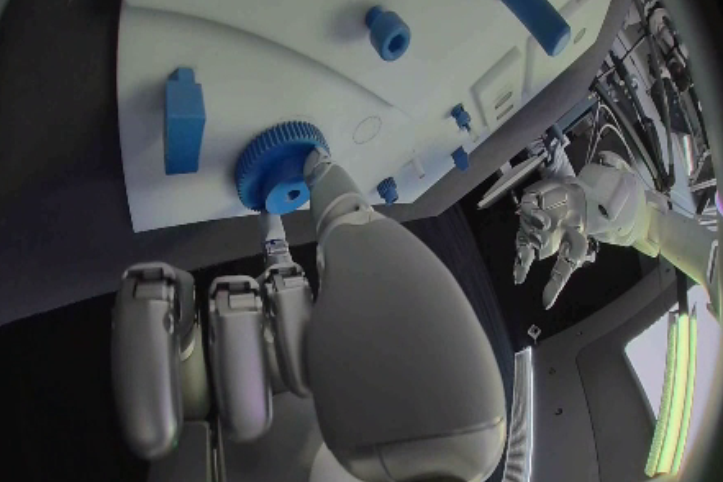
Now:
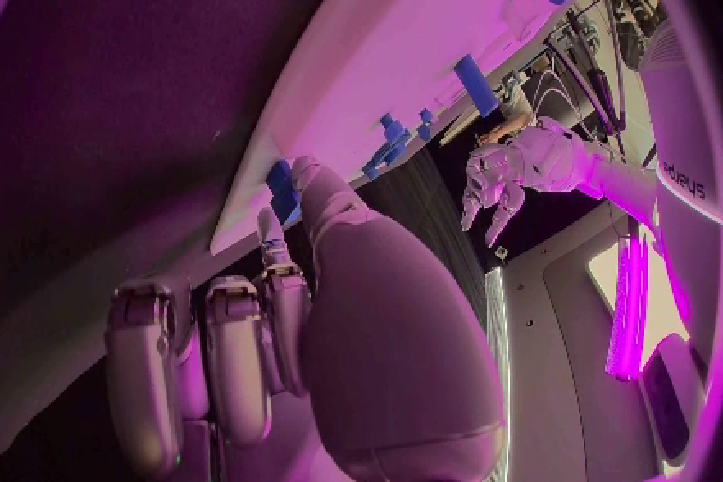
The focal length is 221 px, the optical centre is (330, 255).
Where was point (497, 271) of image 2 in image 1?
[528, 351]
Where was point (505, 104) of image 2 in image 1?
[547, 168]
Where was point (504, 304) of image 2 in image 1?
[532, 388]
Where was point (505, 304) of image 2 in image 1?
[534, 388]
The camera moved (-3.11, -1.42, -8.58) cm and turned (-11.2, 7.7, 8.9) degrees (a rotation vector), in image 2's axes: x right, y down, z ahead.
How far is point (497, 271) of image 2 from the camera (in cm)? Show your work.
Same point in image 1: (528, 351)
Lens distortion: too large to triangulate
Depth by eye ≈ 243.4 cm
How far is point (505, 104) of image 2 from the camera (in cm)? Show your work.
Same point in image 1: (547, 168)
Lens distortion: too large to triangulate
Depth by eye ≈ 112.4 cm
